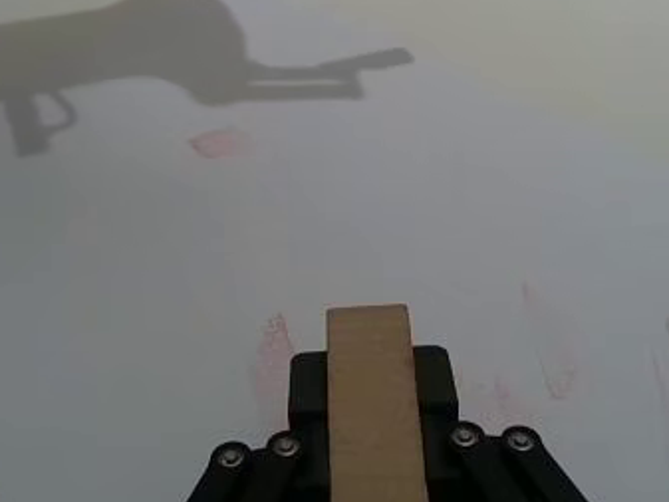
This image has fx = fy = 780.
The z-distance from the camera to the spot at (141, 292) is 216 millimeters.
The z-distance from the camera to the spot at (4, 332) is 206 millimeters.
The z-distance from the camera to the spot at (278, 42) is 297 millimeters.
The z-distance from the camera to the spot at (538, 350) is 210 millimeters.
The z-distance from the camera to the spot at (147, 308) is 213 millimeters.
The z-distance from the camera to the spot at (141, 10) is 306 millimeters.
